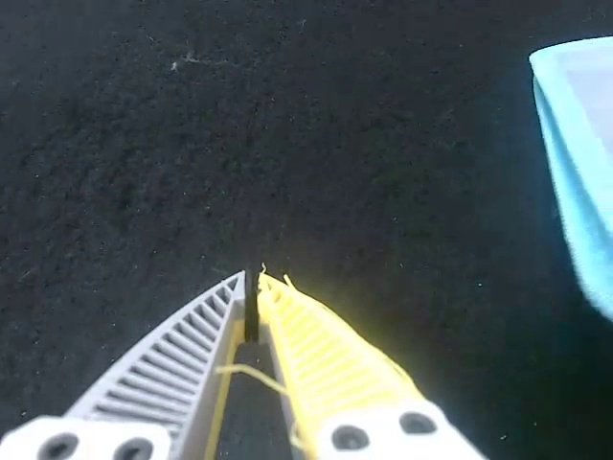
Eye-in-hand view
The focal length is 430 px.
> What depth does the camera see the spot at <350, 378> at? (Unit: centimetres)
approximately 9.1 centimetres
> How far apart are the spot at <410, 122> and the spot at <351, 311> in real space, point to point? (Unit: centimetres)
approximately 11.7 centimetres
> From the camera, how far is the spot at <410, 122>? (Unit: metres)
approximately 0.245 metres
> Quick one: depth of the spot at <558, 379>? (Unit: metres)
approximately 0.171 metres
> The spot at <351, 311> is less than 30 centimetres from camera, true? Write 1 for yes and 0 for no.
1
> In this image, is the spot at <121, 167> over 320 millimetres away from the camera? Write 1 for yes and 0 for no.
0
